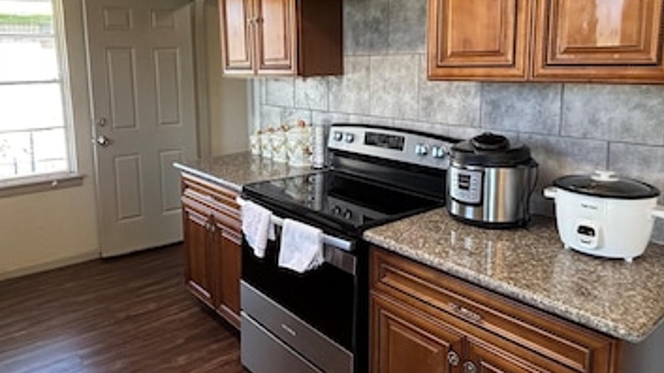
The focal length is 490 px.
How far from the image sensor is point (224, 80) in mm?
4282

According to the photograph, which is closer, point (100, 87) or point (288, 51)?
point (288, 51)

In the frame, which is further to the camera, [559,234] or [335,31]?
[335,31]

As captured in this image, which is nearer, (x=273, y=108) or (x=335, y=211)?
(x=335, y=211)

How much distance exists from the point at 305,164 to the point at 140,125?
167 cm

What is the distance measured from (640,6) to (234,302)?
7.13 feet

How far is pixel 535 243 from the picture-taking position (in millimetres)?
1662

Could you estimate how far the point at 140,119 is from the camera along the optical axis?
375cm

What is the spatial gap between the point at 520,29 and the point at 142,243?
132 inches

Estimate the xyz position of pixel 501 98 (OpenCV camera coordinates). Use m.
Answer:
(0.67, -0.36, 2.03)

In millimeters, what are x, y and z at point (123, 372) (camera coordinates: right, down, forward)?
(-1056, 917, 2477)

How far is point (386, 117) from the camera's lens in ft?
8.25

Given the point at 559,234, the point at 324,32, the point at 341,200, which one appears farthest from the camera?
the point at 324,32

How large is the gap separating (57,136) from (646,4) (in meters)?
3.66

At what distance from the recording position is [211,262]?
9.13 ft

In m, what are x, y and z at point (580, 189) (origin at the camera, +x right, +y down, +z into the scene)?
(0.70, 0.00, 1.51)

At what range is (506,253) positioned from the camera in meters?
1.59

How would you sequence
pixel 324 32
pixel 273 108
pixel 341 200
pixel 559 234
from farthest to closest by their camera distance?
pixel 273 108
pixel 324 32
pixel 341 200
pixel 559 234

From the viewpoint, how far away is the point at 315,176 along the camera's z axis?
2.58m

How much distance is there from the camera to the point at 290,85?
3.08 m

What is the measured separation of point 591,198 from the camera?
148cm

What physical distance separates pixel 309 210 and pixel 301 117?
46.9 inches

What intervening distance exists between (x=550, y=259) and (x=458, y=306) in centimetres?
30
